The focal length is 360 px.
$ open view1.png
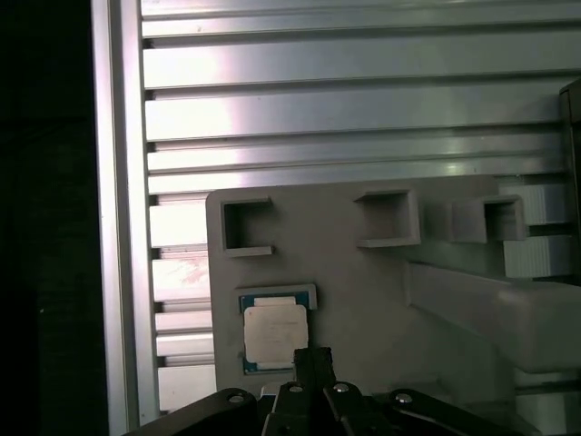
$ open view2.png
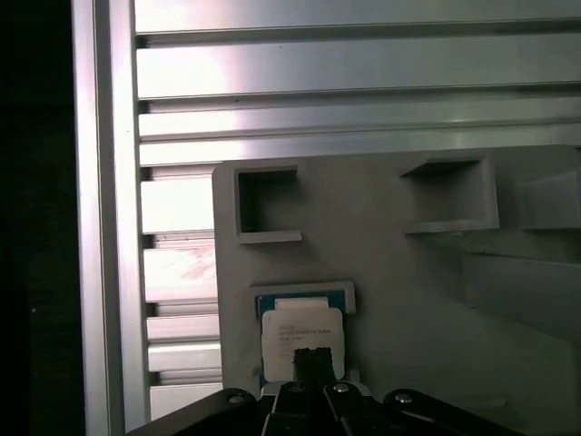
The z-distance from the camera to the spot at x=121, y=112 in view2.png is 211 mm.
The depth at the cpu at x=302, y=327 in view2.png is 188 mm.
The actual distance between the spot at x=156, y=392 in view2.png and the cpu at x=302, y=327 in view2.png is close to 96 mm.
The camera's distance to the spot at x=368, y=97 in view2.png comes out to 216 mm.
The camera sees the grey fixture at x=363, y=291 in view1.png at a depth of 262 mm.
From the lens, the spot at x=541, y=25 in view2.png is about 219 mm away.
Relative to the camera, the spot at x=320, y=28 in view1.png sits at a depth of 273 mm.
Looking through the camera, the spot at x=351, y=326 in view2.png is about 205 mm away.
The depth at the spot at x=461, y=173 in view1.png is 273 mm.
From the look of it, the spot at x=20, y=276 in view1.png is 1076 mm from the camera.
